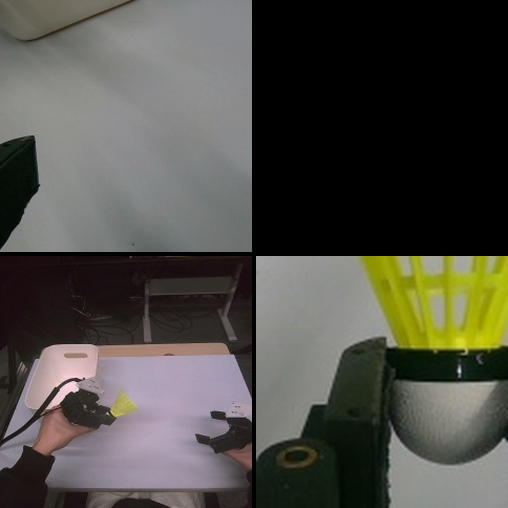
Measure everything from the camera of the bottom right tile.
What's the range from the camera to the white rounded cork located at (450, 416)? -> 89mm.
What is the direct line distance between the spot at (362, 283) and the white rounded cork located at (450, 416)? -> 205mm.
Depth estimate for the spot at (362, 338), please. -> 272mm.
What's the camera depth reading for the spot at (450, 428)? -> 90mm.
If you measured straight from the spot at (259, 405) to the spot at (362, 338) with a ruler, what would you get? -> 66mm.
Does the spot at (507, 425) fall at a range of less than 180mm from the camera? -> Yes.
